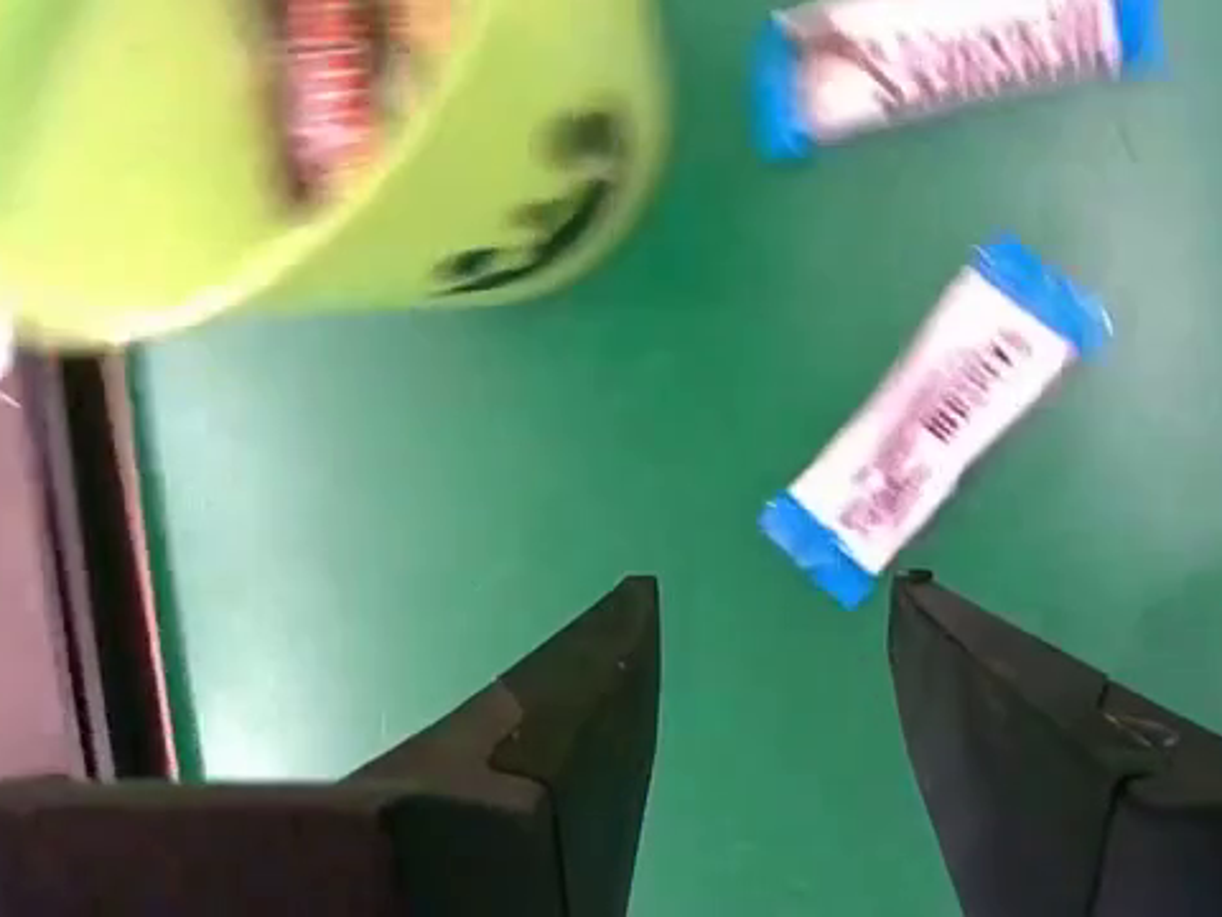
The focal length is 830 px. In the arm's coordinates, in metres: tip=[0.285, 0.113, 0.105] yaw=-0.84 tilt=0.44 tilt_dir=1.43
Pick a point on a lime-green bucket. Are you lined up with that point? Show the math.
Lime-green bucket: at (87, 212)
Going straight down, the gripper lands at: (863, 537)
Offset right in the picture ≈ -0.148 m
Offset up in the picture ≈ 0.072 m
Picture right, in the arm's axes = (cos(yaw), sin(yaw)) = (cos(-0.84), sin(-0.84)) = (0.667, -0.745)
Picture up, in the arm's axes = (-sin(yaw), cos(yaw)) = (0.745, 0.667)
Move = offset right * picture right + offset up * picture up = -0.148 * (0.667, -0.745) + 0.072 * (0.745, 0.667) = (-0.045, 0.158) m
New position = tip + move = (0.285, 0.113) + (-0.045, 0.158) = (0.240, 0.271) m
Length of the move = sqrt((-0.045)^2 + 0.158^2) = 0.164 m
Lined up (within 0.02 m)? 0.164 >= 0.02, so no
